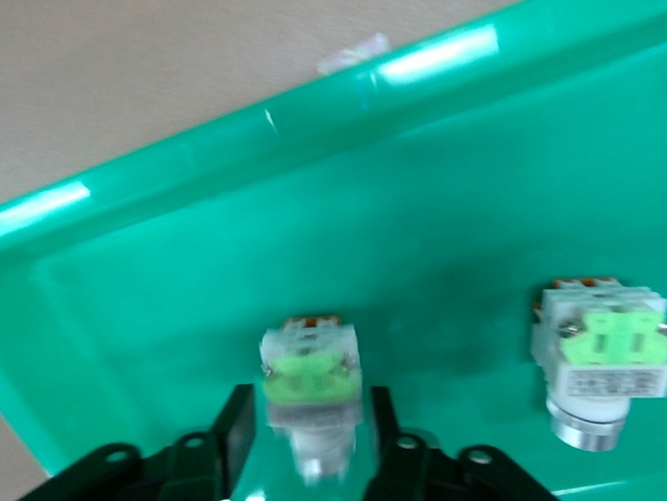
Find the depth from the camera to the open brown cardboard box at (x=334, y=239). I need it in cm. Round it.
not found
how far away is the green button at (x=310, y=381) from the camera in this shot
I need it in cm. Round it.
15
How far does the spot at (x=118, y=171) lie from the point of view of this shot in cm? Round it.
13
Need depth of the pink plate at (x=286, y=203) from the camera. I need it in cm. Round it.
not in view
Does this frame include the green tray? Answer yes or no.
yes
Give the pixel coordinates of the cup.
can't see any cup
